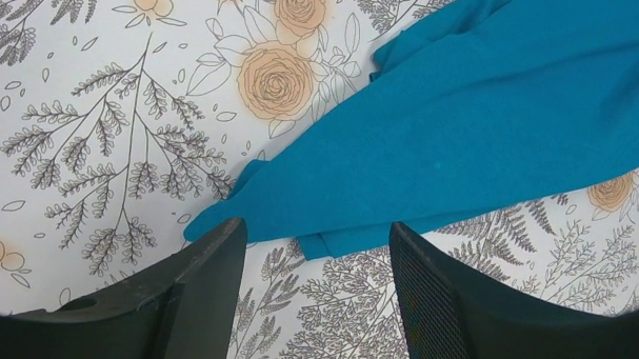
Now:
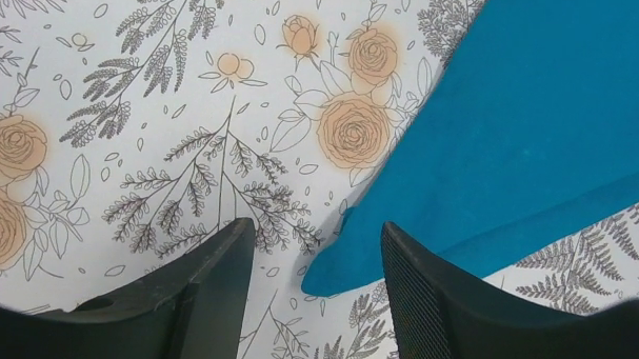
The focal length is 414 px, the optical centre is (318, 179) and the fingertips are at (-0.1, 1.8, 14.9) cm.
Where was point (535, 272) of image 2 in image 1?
[451, 238]
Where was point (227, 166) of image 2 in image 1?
[140, 107]
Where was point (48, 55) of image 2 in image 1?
out of view
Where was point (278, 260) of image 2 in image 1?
[190, 207]
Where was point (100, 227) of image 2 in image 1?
out of view
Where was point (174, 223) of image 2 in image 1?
[80, 161]
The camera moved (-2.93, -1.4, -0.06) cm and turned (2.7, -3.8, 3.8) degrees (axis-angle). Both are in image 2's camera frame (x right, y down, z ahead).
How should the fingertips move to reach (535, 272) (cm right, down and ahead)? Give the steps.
In image 1: (451, 238)
Lens distortion: small
Corrected for the turn = (451, 238) rotated by (-2.7, 3.8, -3.8) degrees = (488, 250)
Shift in x = 488 − 535 = -47 px
Pixels from centre = 488 − 318 = 170 px
Depth = (focal length × move right − pixels from centre × move ahead) / shift = (414 × (-2.93) − 170 × (-0.06)) / (-47) = (-1213.02 − (-10.2)) / (-47) = -1202.82 / (-47) = 25.6 cm
Right of the camera ≈ 13.6 cm
Down from the camera ≈ 5.8 cm
From the fingertips = (right, down, depth) − fingertips = (13.6, 5.8, 25.6) − (-0.1, 1.8, 14.9) = (13.7, 4.0, 10.7) cm
Between the fingers? no
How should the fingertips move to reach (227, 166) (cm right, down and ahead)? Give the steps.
In image 1: (140, 107)
Lens distortion: small
Corrected for the turn = (140, 107) rotated by (-2.7, 3.8, -3.8) degrees = (169, 139)
Shift in x = 169 − 227 = -58 px
Pixels from centre = 169 − 318 = -149 px
Depth = (focal length × move right − pixels from centre × move ahead) / shift = (414 × (-2.93) − (-149) × (-0.06)) / (-58) = (-1213.02 − 8.94) / (-58) = -1221.96 / (-58) = 21.1 cm
Right of the camera = (x − centre x) × depth / focal length = (227 − 318) × 21.1 / 414 = -4.6 cm
Down from the camera = (y − centre y) × depth / focal length = (166 − 179) × 21.1 / 414 = -0.7 cm
From the fingertips = (right, down, depth) − fingertips = (-4.6, -0.7, 21.1) − (-0.1, 1.8, 14.9) = (-4.5, -2.5, 6.2) cm
Between the fingers? no
